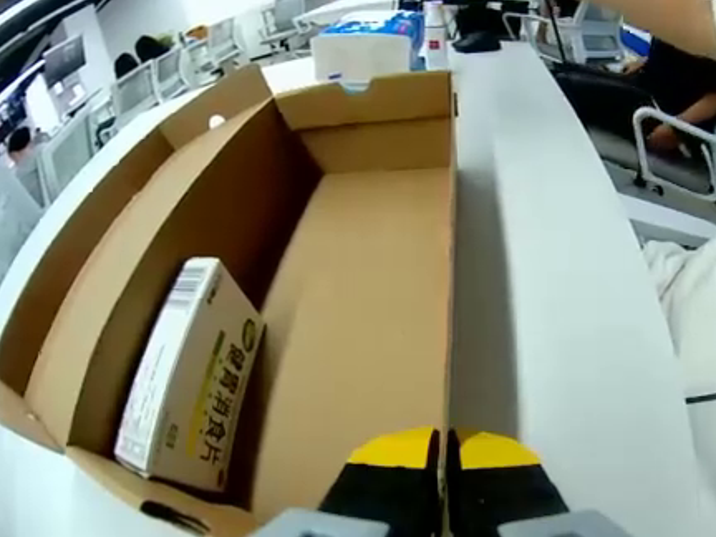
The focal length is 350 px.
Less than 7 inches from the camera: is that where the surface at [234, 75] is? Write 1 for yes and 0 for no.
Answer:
0
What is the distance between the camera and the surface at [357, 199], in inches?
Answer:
I'd say 11.7 inches.
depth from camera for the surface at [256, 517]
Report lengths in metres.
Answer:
The surface at [256, 517] sits about 0.150 metres away.
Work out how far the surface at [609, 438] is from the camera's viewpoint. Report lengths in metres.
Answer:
The surface at [609, 438] sits about 0.131 metres away.
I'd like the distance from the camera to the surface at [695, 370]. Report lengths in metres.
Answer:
Roughly 0.138 metres.
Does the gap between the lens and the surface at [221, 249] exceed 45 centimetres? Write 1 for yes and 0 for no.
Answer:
0
